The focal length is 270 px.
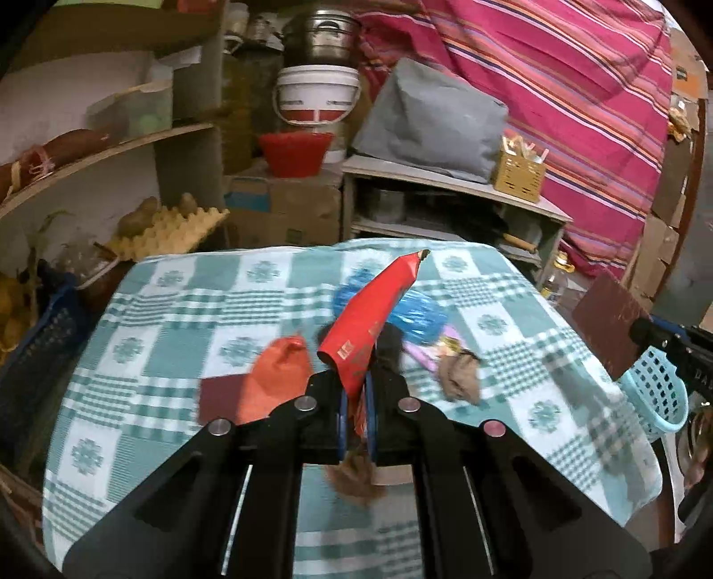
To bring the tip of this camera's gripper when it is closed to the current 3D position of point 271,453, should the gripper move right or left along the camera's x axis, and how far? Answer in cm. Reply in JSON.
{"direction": "left", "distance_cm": 1.9}

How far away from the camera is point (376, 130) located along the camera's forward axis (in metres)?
0.854

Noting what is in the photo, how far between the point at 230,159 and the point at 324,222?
1.247ft

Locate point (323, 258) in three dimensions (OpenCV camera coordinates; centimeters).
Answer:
(-5.1, -3.9, 42.2)

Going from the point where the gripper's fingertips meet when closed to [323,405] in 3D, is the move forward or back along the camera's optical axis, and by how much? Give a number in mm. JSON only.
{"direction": "back", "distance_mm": 57}

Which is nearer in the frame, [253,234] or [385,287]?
[385,287]

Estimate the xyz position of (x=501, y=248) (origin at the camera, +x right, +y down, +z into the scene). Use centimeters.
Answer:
(49.7, -12.1, 84.3)

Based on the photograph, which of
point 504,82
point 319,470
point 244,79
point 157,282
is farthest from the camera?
point 504,82

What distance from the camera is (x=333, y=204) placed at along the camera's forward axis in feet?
2.228

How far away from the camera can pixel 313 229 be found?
725 millimetres

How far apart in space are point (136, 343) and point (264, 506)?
335 mm

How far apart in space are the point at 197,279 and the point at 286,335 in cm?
18.5

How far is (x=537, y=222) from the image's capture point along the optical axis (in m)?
0.786

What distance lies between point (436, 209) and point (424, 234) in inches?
9.26

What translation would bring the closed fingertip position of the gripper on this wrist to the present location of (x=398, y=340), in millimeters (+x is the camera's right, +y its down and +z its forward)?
(42, 21, 134)

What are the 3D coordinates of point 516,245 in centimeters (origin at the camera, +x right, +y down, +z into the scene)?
(48.5, -11.5, 72.9)

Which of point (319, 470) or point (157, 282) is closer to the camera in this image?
point (319, 470)

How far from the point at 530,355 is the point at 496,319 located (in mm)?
74

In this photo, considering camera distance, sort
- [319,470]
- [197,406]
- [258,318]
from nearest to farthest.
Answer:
[319,470] → [197,406] → [258,318]

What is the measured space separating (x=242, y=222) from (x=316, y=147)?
306 mm

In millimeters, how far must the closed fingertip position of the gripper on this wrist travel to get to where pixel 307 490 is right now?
136

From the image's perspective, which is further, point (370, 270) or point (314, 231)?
point (314, 231)

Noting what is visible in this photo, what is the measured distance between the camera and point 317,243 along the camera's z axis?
0.747m

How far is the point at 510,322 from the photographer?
1.132 ft

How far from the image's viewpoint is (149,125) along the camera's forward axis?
15.87 inches

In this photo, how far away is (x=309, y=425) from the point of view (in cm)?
6.7

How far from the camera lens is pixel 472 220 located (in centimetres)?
86.3
